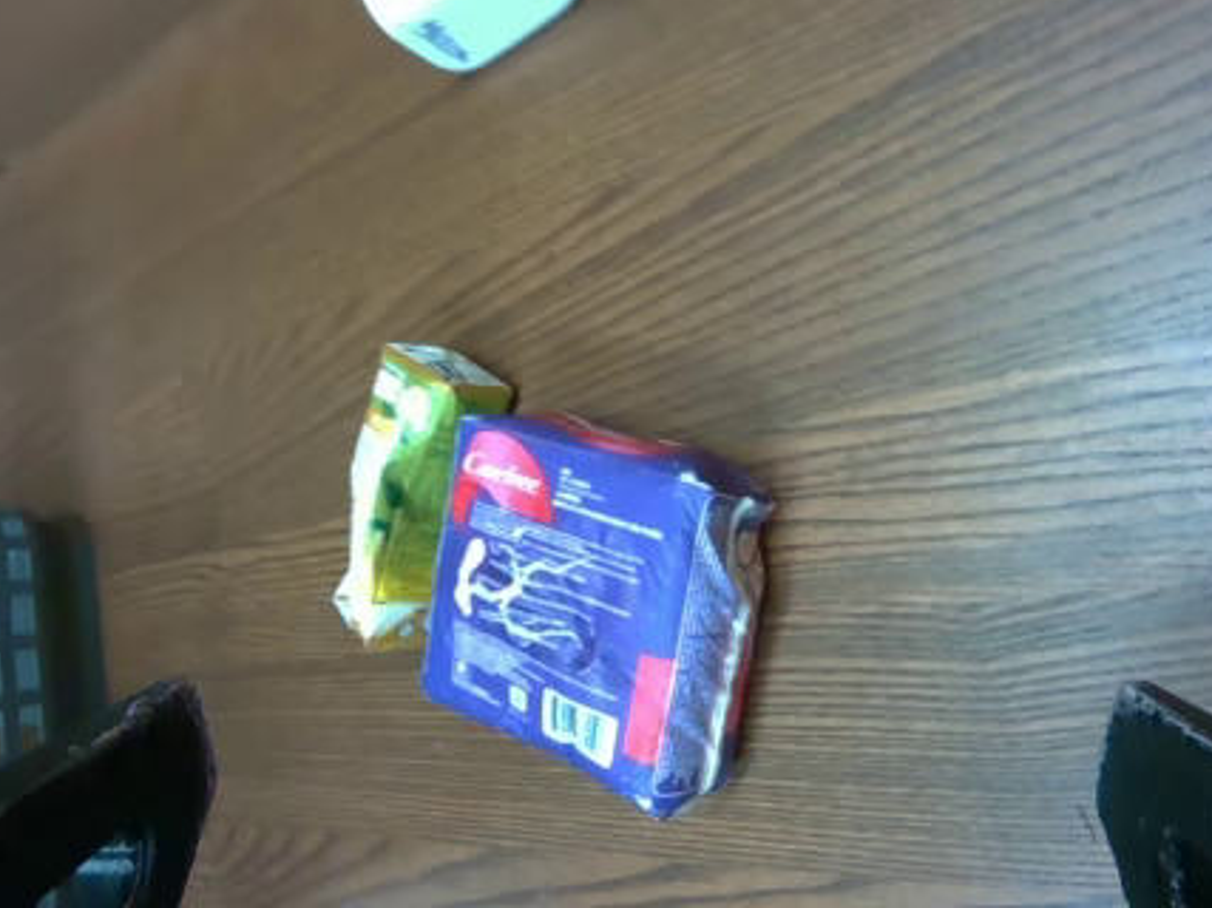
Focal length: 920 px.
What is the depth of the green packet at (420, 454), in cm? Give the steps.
Real size ≈ 14.1 cm
Opposite edges: (360, 635), (454, 352)
Apparent size = sqrt((454 - 360)^2 + (635 - 352)^2) = 298 px
Depth = focal length * real size / apparent size = 920 * 14.1 / 298 = 43.5 cm
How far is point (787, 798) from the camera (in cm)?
34.1
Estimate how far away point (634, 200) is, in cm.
40.3
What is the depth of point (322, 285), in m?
0.53
